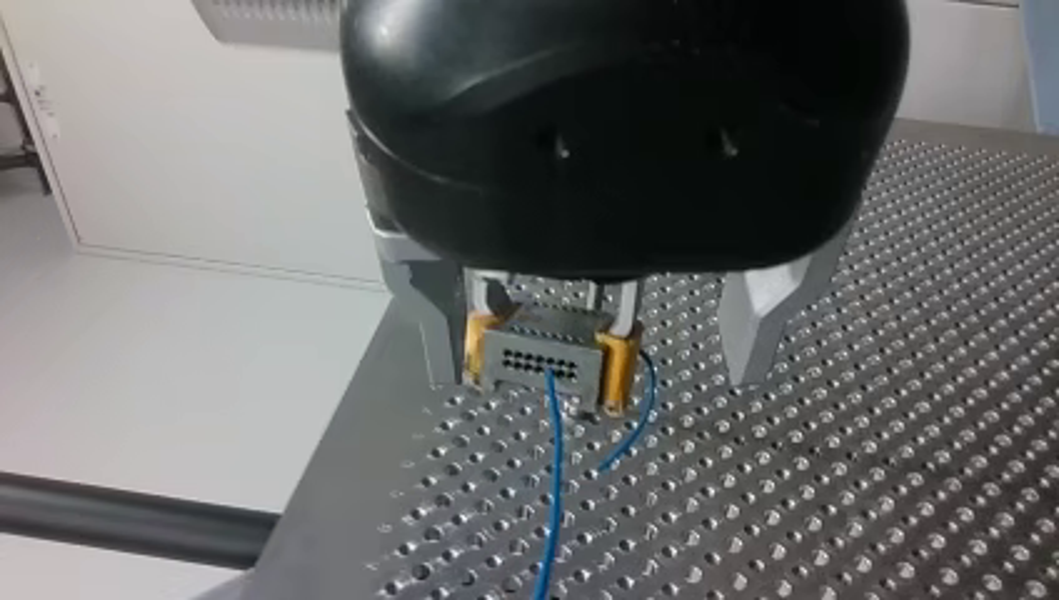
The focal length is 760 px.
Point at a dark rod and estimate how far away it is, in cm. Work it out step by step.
Pixel: (86, 516)
Edges: (130, 550), (139, 493)
Size in pixels = sqrt((139 - 130)^2 + (550 - 493)^2) = 58 px
Actual size ≈ 2.8 cm
Distance = focal length * actual size / size in pixels = 760 * 2.8 / 58 = 36.7 cm
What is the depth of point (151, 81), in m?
1.400
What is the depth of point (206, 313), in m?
1.552
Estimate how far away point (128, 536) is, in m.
0.384
